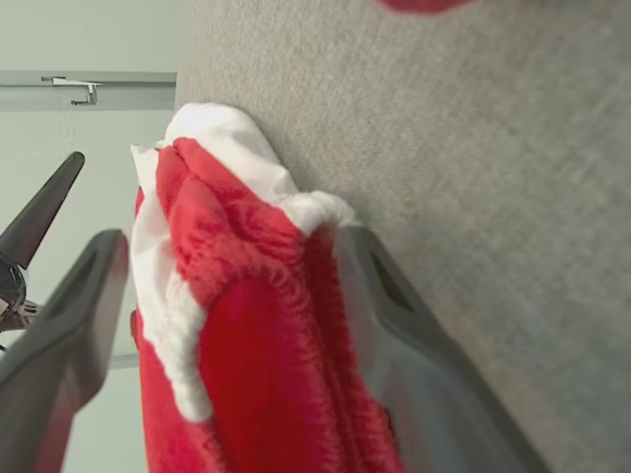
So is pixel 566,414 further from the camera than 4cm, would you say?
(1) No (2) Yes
2
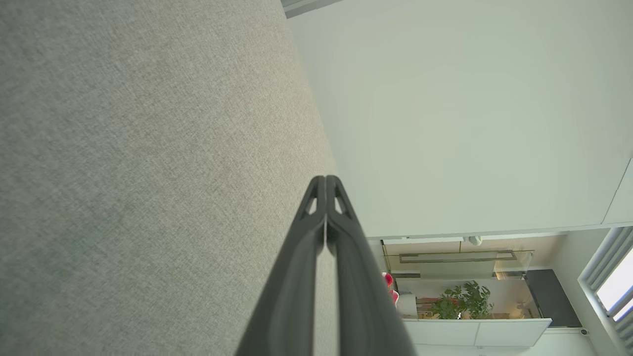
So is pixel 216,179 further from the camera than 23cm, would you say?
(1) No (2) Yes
1
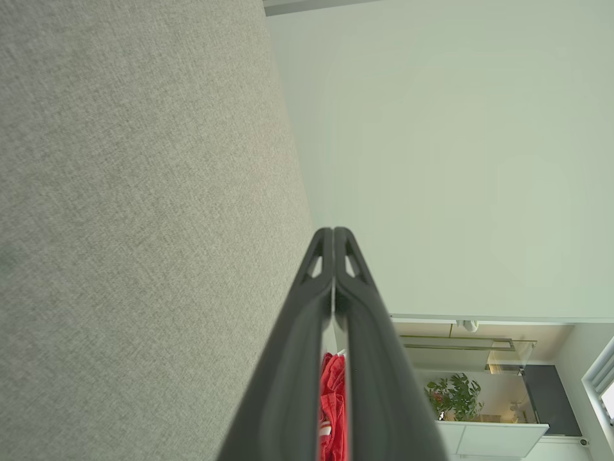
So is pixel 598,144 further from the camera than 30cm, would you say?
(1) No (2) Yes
2
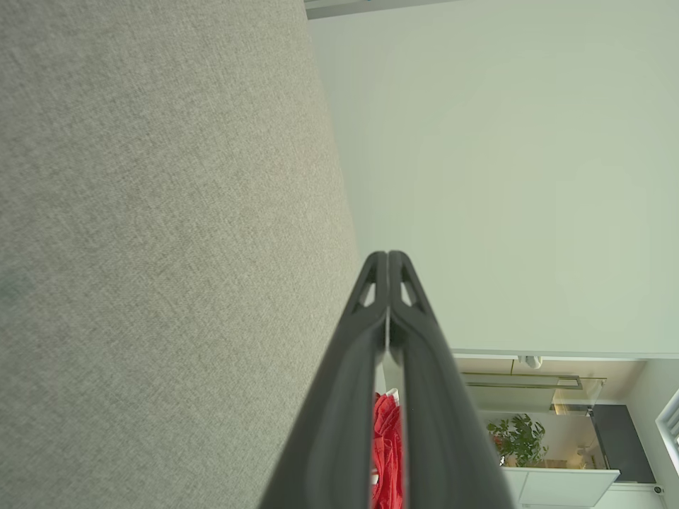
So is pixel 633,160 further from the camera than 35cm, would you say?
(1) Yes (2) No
1
